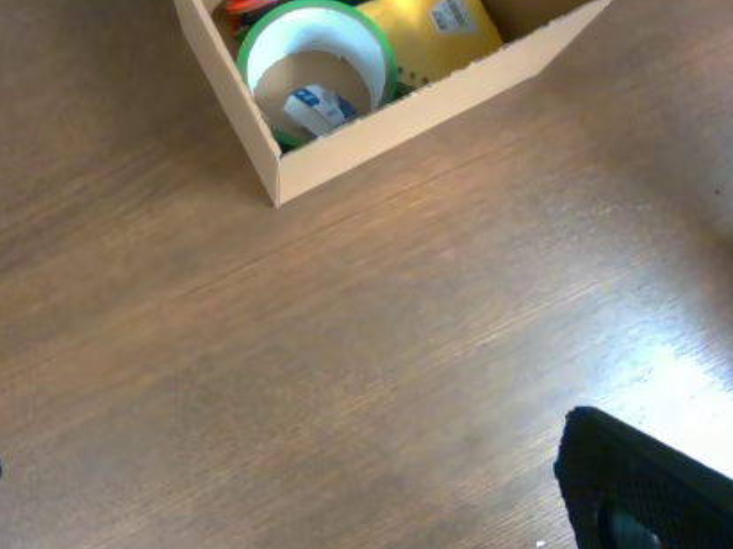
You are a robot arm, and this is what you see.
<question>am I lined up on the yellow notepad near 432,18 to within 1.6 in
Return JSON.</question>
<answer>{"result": false}</answer>
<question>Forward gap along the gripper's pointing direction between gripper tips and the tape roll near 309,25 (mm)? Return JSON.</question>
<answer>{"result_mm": 293}</answer>
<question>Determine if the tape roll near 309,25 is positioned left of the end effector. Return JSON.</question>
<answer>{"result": false}</answer>
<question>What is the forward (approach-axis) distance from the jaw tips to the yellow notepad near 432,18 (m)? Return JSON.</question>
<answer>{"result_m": 0.312}</answer>
